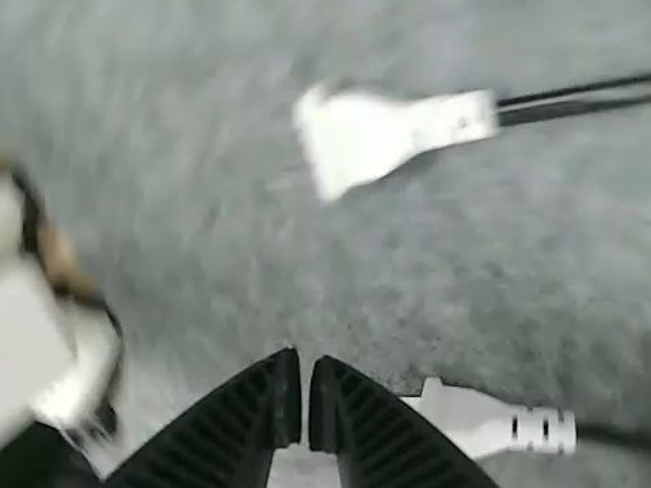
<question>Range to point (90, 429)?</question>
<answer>about 0.258 m</answer>
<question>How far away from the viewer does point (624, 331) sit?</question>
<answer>about 0.142 m</answer>
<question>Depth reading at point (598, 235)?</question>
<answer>about 0.134 m</answer>
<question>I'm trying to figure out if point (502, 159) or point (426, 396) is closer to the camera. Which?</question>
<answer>point (502, 159)</answer>
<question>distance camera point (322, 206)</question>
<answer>about 0.159 m</answer>
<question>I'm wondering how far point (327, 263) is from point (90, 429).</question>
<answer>about 0.154 m</answer>
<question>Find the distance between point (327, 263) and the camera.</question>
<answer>about 0.166 m</answer>
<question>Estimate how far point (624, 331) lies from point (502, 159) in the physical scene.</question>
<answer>about 0.051 m</answer>
